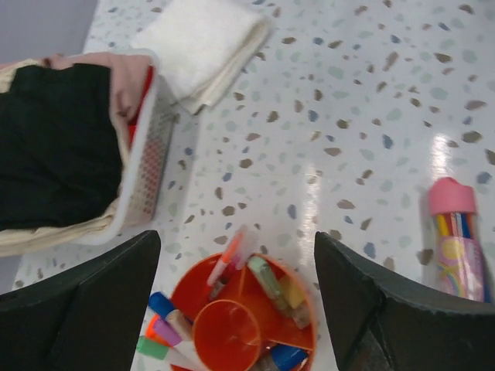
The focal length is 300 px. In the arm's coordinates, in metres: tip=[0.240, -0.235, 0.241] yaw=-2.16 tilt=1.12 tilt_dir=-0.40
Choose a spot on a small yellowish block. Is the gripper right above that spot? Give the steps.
Small yellowish block: pixel (292, 294)
Where the gripper would land: (311, 253)
Error right in the image: about -0.011 m
Error up in the image: about -0.042 m
Image right, in the arm's axes = (cos(yaw), sin(yaw)) = (cos(-2.16), sin(-2.16)) = (-0.556, -0.831)
Image up, in the arm's axes = (-sin(yaw), cos(yaw)) = (0.831, -0.556)
Move = error right * image right + error up * image up = -0.011 * (-0.556, -0.831) + (-0.042) * (0.831, -0.556) = (-0.029, 0.032) m
Goal = tip + move = (0.240, -0.235) + (-0.029, 0.032) = (0.211, -0.203) m
Length of the move = sqrt((-0.029)^2 + 0.032^2) = 0.043 m
Lined up (within 0.02 m)? 0.043 >= 0.02, so no
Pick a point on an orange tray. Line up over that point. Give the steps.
Orange tray: pixel (236, 328)
Where the gripper would land: (311, 253)
Error right in the image: about -0.069 m
Error up in the image: about -0.077 m
Image right, in the arm's axes = (cos(yaw), sin(yaw)) = (cos(-2.16), sin(-2.16)) = (-0.556, -0.831)
Image up, in the arm's axes = (-sin(yaw), cos(yaw)) = (0.831, -0.556)
Move = error right * image right + error up * image up = -0.069 * (-0.556, -0.831) + (-0.077) * (0.831, -0.556) = (-0.026, 0.100) m
Goal = tip + move = (0.240, -0.235) + (-0.026, 0.100) = (0.214, -0.135) m
Length of the move = sqrt((-0.026)^2 + 0.100^2) = 0.103 m
Already lined up (within 0.02 m)? 0.103 >= 0.02, so no
